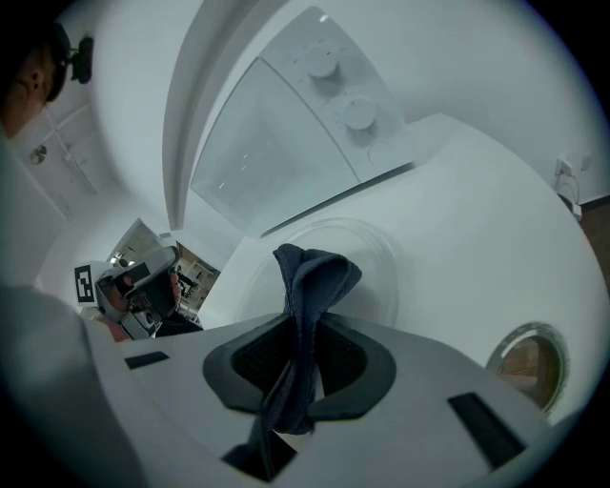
Find a dark cloth and give the pixel.
column 310, row 285
